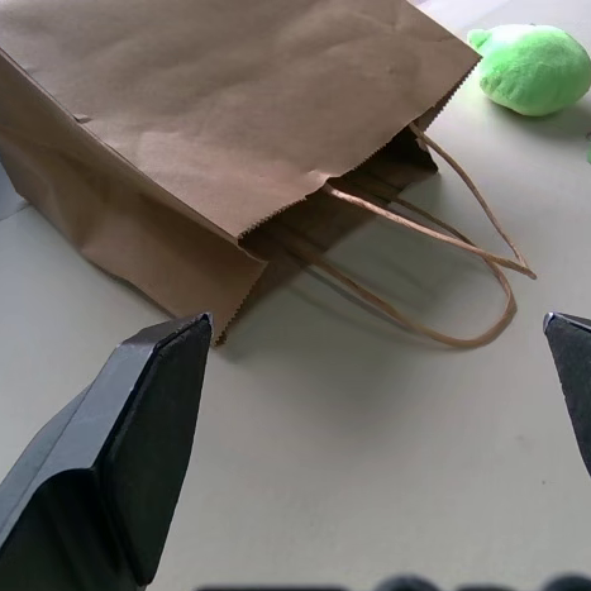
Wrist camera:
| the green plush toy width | 8.3 centimeters |
